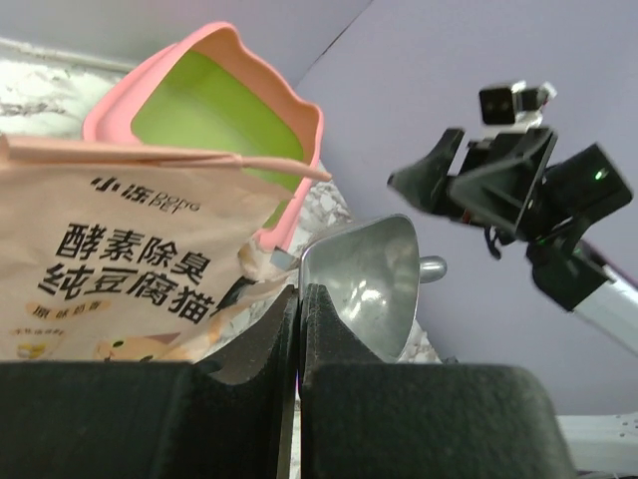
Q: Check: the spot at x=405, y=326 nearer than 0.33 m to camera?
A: Yes.
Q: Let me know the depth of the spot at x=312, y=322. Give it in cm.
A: 10.1 cm.
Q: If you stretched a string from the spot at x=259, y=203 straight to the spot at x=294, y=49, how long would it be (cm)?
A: 67.5 cm.
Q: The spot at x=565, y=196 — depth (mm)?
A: 369 mm.
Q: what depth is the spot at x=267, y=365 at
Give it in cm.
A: 7.3 cm.
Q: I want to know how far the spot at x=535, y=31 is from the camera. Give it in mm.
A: 673 mm.
